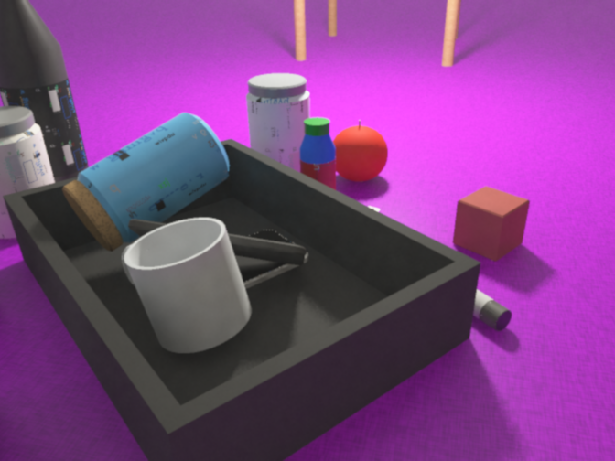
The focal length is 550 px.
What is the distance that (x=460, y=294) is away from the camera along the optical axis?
0.42 metres

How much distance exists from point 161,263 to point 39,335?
0.13 meters

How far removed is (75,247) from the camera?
60.7 cm

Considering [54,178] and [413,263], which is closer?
[413,263]

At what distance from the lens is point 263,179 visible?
24.85 inches

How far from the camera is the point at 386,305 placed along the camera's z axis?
1.242 ft

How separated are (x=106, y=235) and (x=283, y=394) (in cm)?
25.2

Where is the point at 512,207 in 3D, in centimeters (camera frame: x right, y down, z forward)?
(20.8, -2.4, 55.2)

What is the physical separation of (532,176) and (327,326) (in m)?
0.43

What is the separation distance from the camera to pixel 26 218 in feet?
1.68

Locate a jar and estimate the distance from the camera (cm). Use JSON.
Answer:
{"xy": [3, 157], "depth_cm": 58.3}

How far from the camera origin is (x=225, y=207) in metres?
0.68

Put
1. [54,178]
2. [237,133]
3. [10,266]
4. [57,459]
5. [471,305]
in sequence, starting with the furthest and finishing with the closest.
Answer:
[237,133], [54,178], [10,266], [471,305], [57,459]

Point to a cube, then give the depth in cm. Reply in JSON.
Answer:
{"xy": [490, 222], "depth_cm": 54.9}

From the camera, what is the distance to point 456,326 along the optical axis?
1.433 ft

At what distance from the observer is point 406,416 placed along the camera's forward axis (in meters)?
0.39

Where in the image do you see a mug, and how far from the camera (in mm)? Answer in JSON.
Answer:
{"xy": [188, 287], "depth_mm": 402}

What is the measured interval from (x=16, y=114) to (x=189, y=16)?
1.79m

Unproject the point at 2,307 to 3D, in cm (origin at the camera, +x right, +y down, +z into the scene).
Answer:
(-28.1, 7.1, 51.8)
